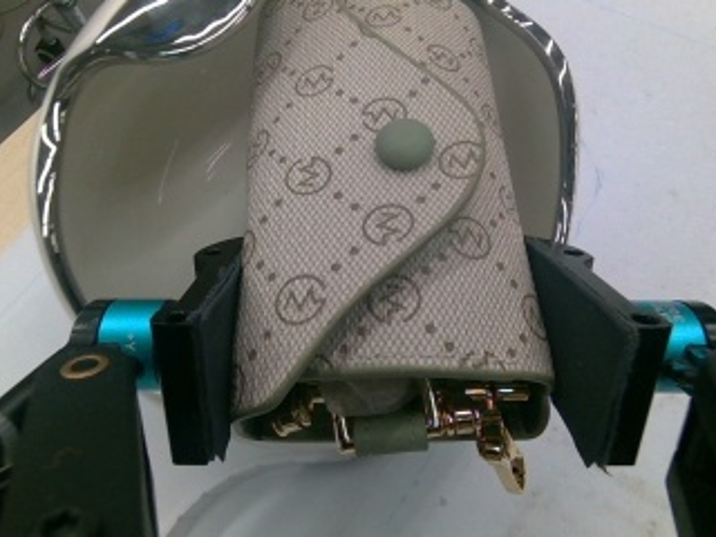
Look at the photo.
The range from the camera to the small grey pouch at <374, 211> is 7 cm.
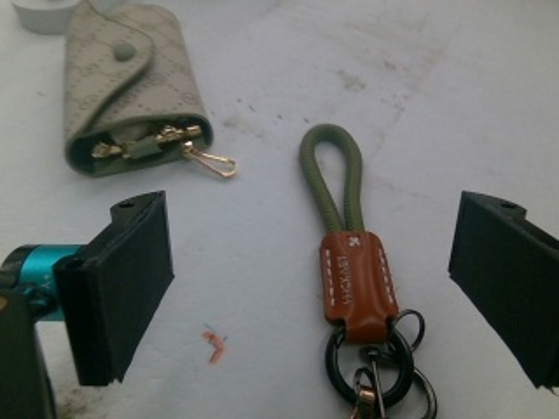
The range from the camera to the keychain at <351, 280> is 13 cm.
